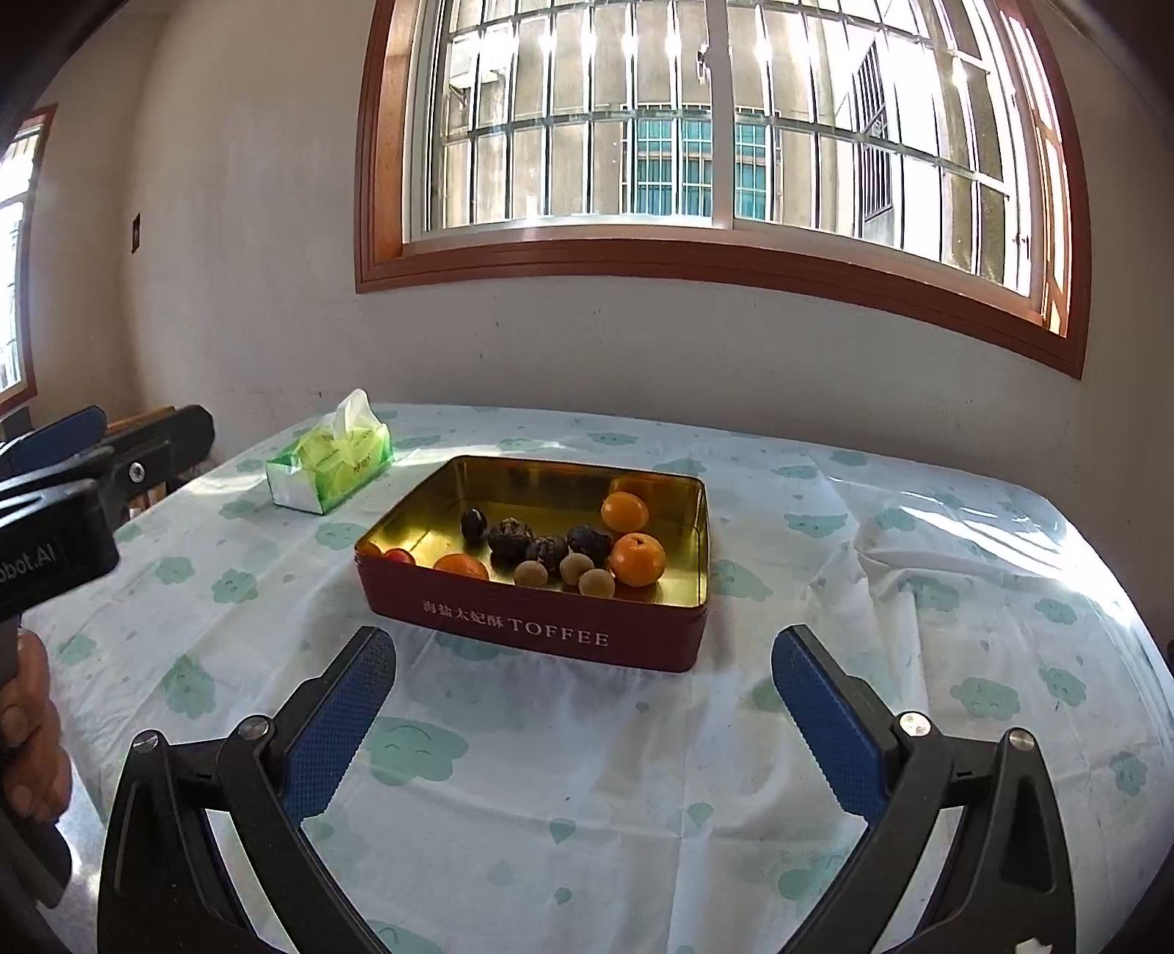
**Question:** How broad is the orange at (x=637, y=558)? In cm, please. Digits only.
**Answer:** 4.0

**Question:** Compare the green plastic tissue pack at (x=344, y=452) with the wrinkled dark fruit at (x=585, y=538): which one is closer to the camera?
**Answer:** wrinkled dark fruit

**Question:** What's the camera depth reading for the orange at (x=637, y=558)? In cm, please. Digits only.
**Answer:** 31.7

